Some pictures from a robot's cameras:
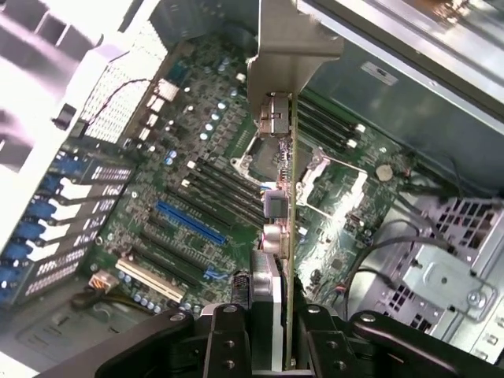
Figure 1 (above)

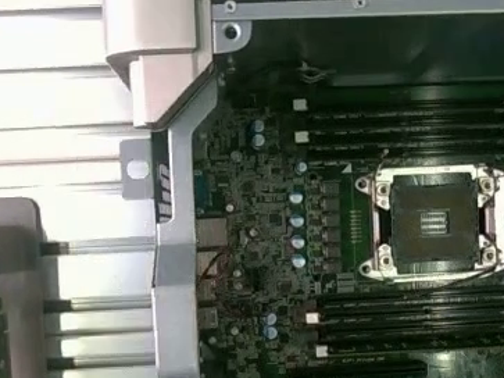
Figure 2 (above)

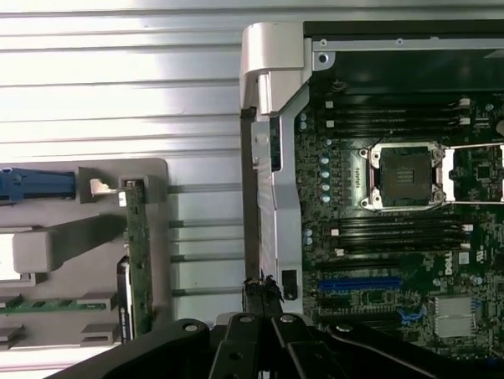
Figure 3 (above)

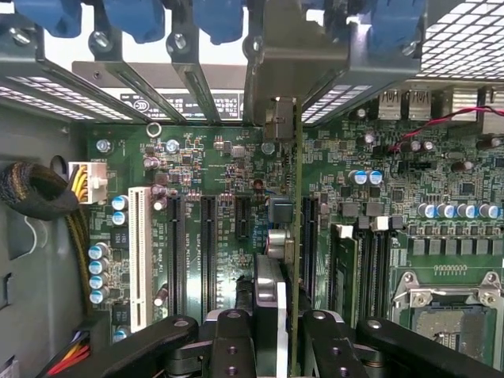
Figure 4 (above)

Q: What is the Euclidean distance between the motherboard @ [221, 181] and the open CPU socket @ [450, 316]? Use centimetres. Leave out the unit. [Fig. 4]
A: 17.3
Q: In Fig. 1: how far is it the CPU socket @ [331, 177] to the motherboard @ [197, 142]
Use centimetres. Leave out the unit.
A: 16.3
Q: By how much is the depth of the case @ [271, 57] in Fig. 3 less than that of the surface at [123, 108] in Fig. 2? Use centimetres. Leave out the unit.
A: 17.2
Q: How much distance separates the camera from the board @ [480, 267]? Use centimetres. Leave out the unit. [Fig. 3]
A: 37.4
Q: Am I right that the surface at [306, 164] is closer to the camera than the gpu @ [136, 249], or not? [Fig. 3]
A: No
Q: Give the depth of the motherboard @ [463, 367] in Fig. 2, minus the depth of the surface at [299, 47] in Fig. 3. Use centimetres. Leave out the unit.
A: 14.5
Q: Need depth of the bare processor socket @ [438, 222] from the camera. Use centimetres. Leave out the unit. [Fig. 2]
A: 35.9
